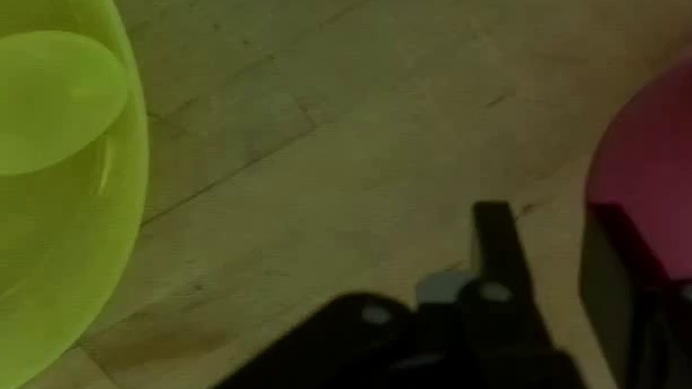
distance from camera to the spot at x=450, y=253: 24.8cm
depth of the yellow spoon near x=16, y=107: 21.7cm
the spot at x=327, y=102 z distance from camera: 22.4cm
